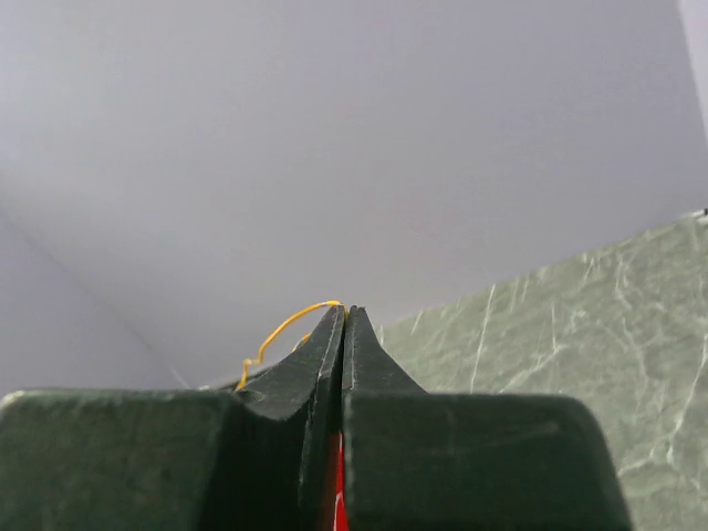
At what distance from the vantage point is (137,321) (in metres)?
1.03

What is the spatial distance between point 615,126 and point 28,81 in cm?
95.9

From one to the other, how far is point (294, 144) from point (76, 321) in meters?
0.65

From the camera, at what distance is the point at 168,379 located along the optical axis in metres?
1.10

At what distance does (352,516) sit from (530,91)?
2.294ft

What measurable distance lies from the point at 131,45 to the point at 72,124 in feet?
0.66

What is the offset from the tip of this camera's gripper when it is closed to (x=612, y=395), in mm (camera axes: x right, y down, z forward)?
(309, 142, 374)

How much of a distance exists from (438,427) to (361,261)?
80.1 centimetres

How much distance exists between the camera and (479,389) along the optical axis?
638 millimetres

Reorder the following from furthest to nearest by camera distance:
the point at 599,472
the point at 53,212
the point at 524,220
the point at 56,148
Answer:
the point at 53,212 > the point at 56,148 > the point at 524,220 > the point at 599,472

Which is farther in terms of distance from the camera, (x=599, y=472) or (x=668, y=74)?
(x=668, y=74)

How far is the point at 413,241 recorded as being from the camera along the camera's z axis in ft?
2.60

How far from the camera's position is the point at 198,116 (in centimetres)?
72.7

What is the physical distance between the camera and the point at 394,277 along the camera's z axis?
0.84 m

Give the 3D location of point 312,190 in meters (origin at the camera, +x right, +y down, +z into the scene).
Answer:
(-0.088, -0.127, 0.768)

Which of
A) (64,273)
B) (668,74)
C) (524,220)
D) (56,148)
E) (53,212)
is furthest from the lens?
(64,273)

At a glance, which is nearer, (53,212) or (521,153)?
(521,153)

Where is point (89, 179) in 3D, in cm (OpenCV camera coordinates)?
(-52.6, -16.1, 83.0)

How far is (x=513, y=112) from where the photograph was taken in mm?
647

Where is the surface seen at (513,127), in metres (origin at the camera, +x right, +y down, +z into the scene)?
(0.231, -0.206, 0.659)

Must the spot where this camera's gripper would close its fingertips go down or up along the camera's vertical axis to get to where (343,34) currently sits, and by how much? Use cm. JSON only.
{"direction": "up", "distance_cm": 34.9}

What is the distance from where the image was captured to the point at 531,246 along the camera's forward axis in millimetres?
759

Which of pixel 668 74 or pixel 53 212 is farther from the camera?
pixel 53 212

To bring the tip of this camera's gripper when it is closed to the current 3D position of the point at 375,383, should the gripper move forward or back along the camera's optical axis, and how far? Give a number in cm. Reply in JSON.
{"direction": "back", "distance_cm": 6.6}

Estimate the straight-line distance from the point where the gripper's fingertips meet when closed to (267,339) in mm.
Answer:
877

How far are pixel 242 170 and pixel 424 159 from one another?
318mm

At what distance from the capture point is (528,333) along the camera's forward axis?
671 millimetres
